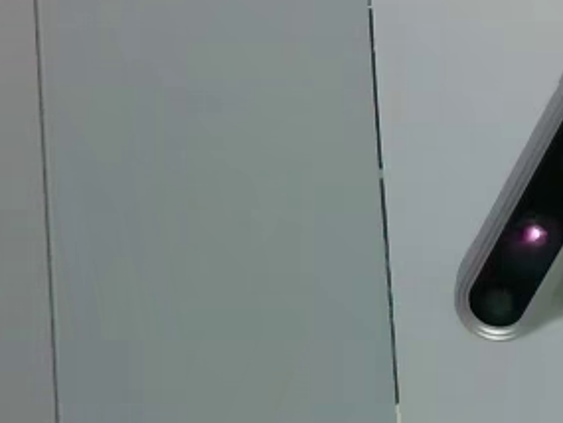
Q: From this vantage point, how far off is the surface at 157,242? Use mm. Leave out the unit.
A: 668
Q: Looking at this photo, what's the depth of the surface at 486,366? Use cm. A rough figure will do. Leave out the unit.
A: 89
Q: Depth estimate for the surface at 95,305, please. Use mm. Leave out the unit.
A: 615
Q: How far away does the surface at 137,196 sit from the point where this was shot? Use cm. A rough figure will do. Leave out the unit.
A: 66
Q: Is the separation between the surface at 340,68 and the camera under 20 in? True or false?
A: False
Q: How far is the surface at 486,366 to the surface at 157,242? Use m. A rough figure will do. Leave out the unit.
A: 0.32
